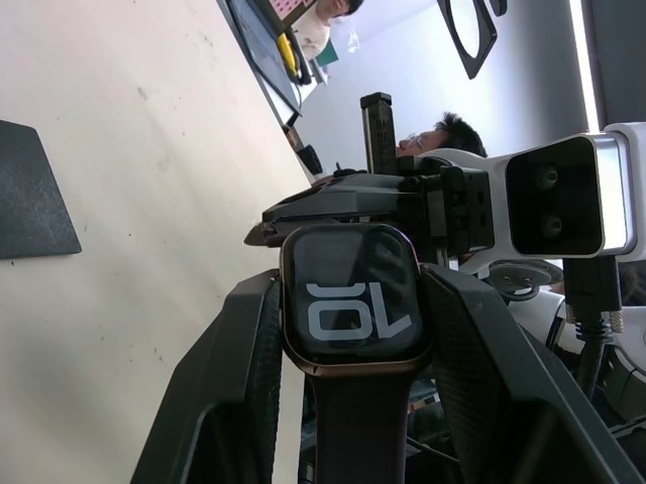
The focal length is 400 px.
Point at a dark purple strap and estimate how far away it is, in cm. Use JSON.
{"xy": [361, 410], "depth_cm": 8.8}
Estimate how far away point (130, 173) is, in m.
0.236
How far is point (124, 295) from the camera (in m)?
0.194
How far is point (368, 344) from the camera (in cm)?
8.4
